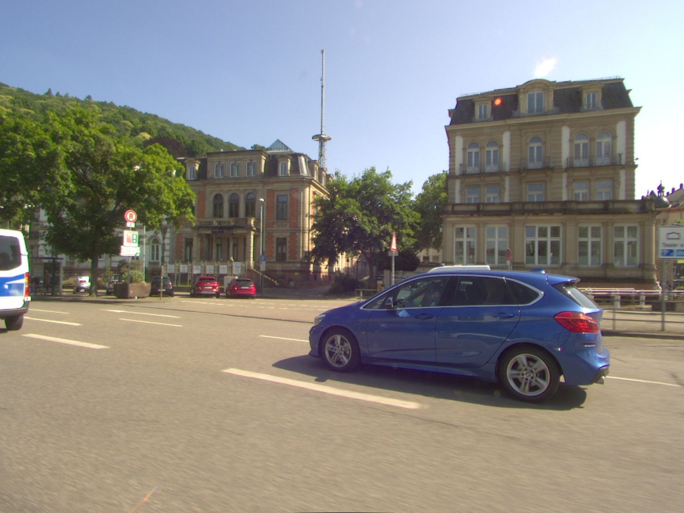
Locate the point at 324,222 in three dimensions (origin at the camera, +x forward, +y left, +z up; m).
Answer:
(35.02, 1.45, 2.70)

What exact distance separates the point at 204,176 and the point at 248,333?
3755 cm

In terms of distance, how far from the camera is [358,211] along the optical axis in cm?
3206

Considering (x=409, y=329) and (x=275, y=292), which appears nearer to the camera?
(x=409, y=329)

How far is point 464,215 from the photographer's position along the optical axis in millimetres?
32426

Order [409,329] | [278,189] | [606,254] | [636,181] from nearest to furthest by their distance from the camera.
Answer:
[409,329] < [606,254] < [636,181] < [278,189]

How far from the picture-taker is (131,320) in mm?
12863

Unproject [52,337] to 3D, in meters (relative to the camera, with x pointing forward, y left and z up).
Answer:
(8.89, 6.17, -1.67)

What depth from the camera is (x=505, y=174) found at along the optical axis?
125 feet

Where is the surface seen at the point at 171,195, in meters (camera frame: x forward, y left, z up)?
(23.25, 9.46, 3.26)

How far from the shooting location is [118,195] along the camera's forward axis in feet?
75.1

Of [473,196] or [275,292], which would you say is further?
[473,196]

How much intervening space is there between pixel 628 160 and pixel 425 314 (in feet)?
126

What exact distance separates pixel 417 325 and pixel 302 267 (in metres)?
36.4

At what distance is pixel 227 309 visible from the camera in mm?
17645

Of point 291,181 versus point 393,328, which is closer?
point 393,328

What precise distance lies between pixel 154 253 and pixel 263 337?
153 ft

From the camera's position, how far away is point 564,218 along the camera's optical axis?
30949 millimetres

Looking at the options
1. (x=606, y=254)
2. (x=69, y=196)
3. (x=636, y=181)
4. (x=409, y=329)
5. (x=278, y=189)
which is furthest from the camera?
(x=278, y=189)

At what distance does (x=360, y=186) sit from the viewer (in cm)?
3496

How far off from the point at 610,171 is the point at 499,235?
1011 cm

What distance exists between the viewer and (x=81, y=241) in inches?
940

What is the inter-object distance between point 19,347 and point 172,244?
3922 cm
